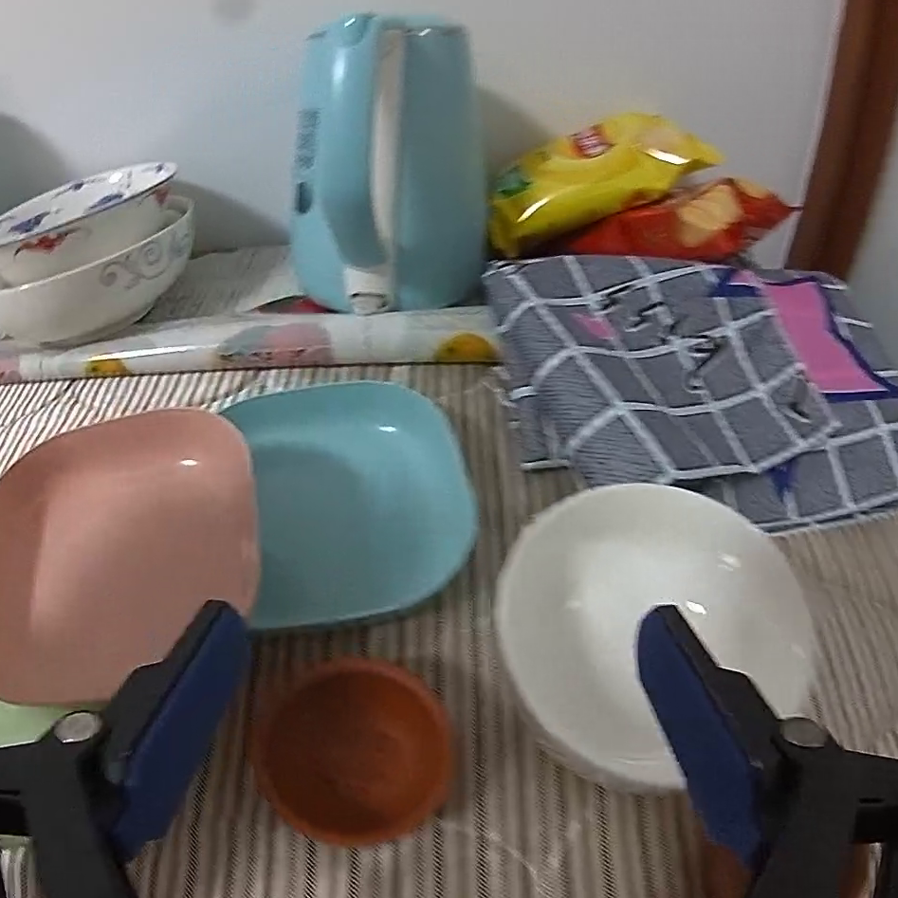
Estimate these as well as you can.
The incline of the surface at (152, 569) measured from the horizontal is 11°.
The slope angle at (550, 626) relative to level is 52°.
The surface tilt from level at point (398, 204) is 78°.
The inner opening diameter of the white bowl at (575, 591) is 11.1 cm.
